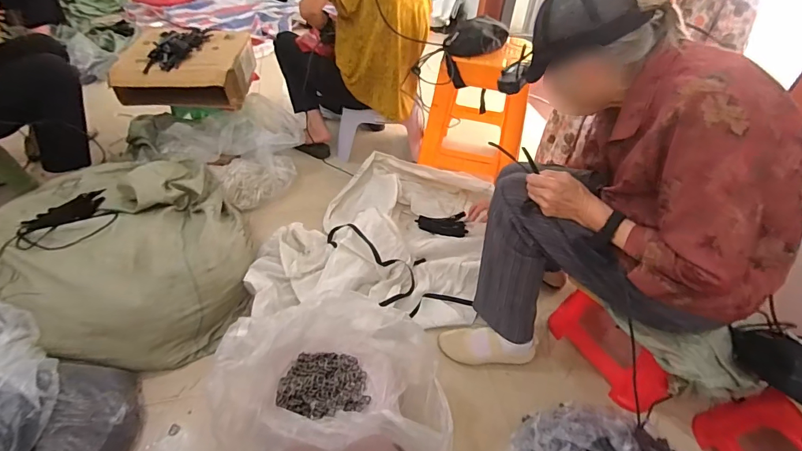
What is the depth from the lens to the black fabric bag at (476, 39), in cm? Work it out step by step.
Edges: (443, 44), (508, 30)
Real size across the view ~ 21.4 cm
Size in pixels = sqrt((508 - 443)**2 + (44 - 30)**2) = 66 px
Focal length ~ 410 px
Depth = focal length * real size / size in pixels = 410 * 21.4 / 66 = 132.9 cm
